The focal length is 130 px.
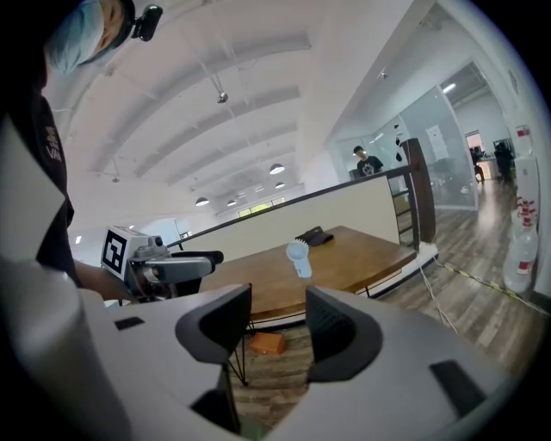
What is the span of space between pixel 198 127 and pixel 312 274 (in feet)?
13.820

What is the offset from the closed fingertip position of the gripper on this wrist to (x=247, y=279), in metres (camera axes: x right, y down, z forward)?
(-0.126, 0.206, 0.434)

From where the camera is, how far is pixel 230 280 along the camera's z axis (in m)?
0.582

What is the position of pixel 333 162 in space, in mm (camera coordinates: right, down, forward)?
(1600, -1681, 3356)

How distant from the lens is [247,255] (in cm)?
92.2

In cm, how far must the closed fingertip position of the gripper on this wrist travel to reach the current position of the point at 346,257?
43.1

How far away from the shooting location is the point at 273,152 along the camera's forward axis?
5083 mm

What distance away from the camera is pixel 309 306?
9.6 centimetres

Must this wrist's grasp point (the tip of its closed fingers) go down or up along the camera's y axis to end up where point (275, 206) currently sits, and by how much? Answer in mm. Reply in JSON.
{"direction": "up", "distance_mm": 156}

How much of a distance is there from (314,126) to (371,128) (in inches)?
76.30

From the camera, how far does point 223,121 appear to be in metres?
2.793

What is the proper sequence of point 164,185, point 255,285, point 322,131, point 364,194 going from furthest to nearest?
1. point 164,185
2. point 322,131
3. point 364,194
4. point 255,285

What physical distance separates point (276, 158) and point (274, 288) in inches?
233.97

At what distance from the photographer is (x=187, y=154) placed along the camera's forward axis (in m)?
3.339

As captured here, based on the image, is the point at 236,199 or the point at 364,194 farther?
the point at 236,199

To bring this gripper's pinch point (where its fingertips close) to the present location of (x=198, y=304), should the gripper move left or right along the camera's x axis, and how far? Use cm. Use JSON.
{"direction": "left", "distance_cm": 3.7}

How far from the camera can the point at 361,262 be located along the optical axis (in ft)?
1.231

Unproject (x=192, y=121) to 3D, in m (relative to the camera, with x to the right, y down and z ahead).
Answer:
(-2.145, -2.527, 2.439)

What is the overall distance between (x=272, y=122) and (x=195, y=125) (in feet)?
7.309

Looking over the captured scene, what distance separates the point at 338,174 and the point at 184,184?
19.012 ft

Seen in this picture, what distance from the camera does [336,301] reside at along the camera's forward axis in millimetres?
72

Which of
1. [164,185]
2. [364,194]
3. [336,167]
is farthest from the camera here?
[164,185]

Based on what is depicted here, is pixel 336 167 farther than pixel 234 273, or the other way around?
pixel 336 167

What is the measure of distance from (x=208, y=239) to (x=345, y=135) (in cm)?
438.7

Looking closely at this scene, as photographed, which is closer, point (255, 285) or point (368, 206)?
point (255, 285)

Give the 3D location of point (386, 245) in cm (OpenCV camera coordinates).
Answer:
(40.7, 9.0, 40.0)

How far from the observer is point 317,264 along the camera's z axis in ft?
1.557
